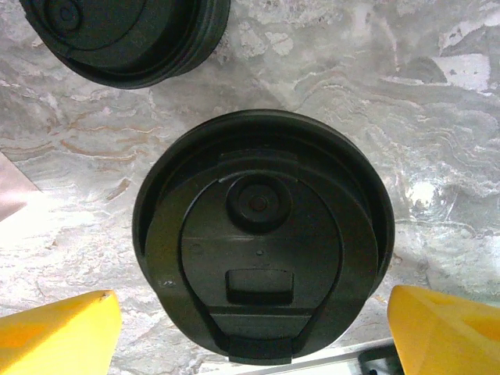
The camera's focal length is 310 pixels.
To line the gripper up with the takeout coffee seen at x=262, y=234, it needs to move 0.2 centimetres to the right.
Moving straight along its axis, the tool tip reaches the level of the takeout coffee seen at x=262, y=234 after 0.7 centimetres.
